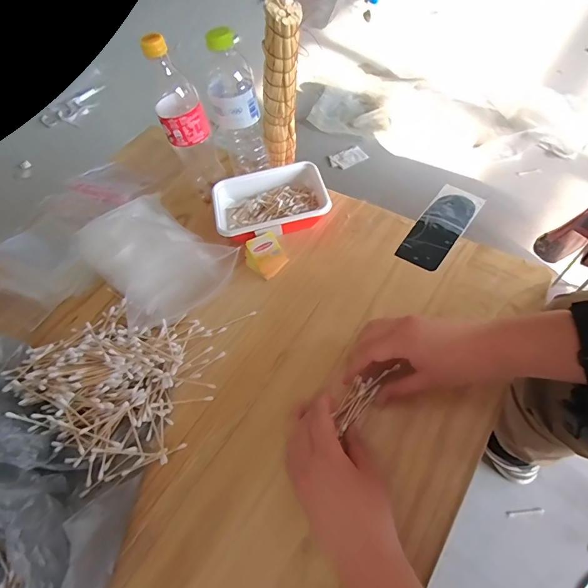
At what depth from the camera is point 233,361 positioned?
0.473 meters

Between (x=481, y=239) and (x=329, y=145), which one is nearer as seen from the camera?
(x=481, y=239)

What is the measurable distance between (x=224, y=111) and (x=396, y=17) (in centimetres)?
173.2

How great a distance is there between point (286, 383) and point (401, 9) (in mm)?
2008

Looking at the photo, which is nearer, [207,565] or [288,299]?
[207,565]

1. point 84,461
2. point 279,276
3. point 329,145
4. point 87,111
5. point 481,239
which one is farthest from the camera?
point 87,111

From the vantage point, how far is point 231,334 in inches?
19.30

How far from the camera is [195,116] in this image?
0.501 metres

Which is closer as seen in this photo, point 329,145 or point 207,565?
point 207,565

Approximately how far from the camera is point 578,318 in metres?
0.335

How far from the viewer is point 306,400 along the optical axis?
43.6 centimetres

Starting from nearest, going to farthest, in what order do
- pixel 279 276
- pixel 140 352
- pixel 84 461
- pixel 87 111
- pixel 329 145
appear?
pixel 84 461 → pixel 140 352 → pixel 279 276 → pixel 329 145 → pixel 87 111

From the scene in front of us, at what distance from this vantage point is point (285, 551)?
1.194ft

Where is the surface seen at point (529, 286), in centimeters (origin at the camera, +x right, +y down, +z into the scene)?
(29.8, -1.0, 47.5)

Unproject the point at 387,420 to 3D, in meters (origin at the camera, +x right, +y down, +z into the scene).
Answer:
(0.102, 0.138, 0.409)

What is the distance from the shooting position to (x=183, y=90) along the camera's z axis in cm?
48.1

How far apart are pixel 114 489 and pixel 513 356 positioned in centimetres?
40.5

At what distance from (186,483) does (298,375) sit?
0.169 metres

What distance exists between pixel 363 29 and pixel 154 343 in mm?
1889

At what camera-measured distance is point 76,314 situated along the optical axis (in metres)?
0.548

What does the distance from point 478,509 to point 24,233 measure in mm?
1015

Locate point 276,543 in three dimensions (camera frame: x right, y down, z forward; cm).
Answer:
(-1.7, 24.5, 36.8)

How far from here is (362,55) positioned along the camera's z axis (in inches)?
66.58
